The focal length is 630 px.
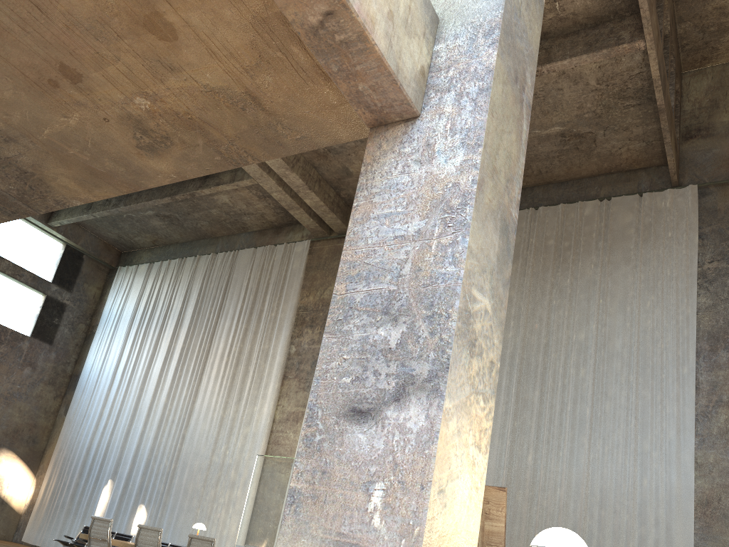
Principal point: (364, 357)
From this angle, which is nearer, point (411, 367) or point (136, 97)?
point (411, 367)

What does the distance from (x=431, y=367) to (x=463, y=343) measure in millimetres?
219

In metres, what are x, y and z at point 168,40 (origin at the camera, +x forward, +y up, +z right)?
(3.96, 2.01, -1.24)

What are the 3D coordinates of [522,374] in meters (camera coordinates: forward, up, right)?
(11.74, -0.32, 2.96)

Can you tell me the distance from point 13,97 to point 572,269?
9.83 meters

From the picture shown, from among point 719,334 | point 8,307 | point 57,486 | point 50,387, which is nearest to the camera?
point 719,334

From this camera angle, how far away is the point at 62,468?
692 inches

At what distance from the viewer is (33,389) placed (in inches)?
722

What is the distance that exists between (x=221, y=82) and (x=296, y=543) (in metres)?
3.13

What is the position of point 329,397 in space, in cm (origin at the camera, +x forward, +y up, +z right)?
(300, -19, -17)

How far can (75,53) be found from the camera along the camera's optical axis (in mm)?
4230

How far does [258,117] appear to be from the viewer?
4.50m

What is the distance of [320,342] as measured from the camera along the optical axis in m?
14.7

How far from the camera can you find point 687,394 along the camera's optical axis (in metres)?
10.2

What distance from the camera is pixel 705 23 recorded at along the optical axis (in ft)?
37.9

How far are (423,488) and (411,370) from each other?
54cm

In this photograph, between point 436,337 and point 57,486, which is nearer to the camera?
point 436,337

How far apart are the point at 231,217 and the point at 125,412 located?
19.9 feet

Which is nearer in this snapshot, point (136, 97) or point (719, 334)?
point (136, 97)

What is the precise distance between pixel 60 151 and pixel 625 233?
9.87 m

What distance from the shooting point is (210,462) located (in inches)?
583

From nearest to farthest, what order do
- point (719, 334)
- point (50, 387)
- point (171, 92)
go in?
point (171, 92) < point (719, 334) < point (50, 387)

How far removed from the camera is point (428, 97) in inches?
136
